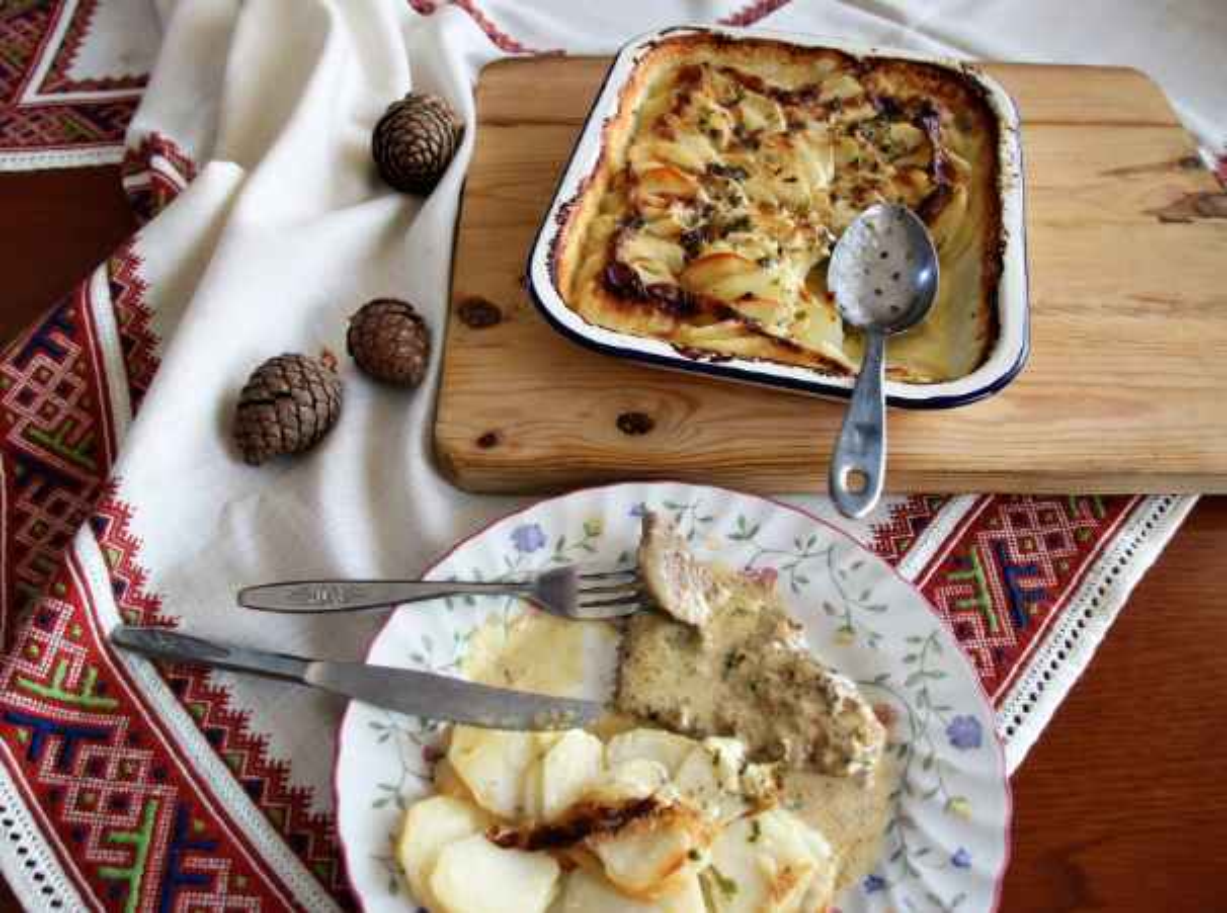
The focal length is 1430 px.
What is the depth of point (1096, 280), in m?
0.762
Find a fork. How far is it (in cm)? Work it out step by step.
Location: (539, 590)
Edges: (239, 598), (644, 590)
Apparent size = sqrt((644 - 239)**2 + (598 - 590)**2) = 405 px
Physical size ~ 17.9 cm
Depth = focal length * physical size / apparent size = 1430 * 17.9 / 405 = 63.2 cm
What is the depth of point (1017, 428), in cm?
69.8
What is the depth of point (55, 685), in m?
0.622
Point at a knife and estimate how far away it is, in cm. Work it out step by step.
Location: (371, 683)
Edges: (112, 634), (594, 719)
Apparent size = sqrt((594 - 112)**2 + (719 - 634)**2) = 489 px
Physical size ~ 20.3 cm
Depth = focal length * physical size / apparent size = 1430 * 20.3 / 489 = 59.4 cm
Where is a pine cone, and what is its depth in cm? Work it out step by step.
Location: (288, 405)
Edges: (241, 450), (335, 355)
Apparent size = sqrt((335 - 241)**2 + (450 - 355)**2) = 134 px
Physical size ~ 6.3 cm
Depth = focal length * physical size / apparent size = 1430 * 6.3 / 134 = 67.2 cm
